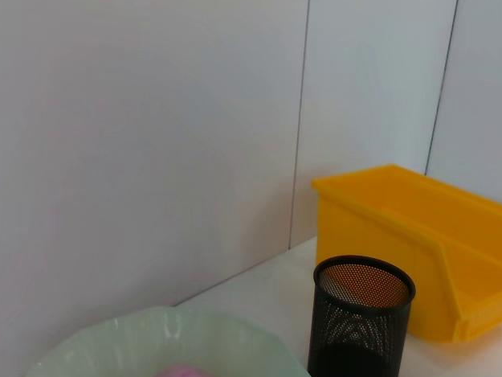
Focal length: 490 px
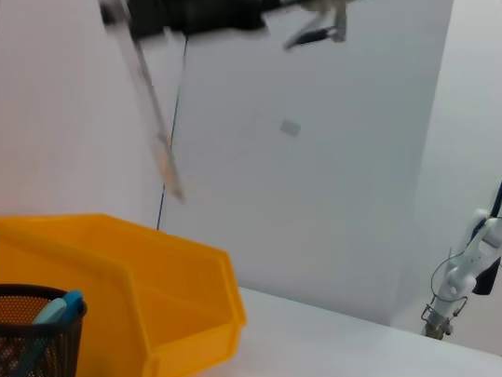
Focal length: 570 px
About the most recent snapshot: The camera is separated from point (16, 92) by 23.2 inches.
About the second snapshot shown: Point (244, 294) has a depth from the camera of 33.7 inches.
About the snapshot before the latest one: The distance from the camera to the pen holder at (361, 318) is 14.8 inches.
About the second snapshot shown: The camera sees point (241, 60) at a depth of 35.1 inches.
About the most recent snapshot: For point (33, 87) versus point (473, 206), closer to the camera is point (33, 87).
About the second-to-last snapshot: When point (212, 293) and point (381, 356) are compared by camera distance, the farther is point (212, 293).
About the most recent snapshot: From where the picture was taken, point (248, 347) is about 25.3 inches away.
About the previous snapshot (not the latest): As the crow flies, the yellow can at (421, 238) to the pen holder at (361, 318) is 4.8 inches.
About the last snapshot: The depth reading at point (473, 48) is 97.5 inches.
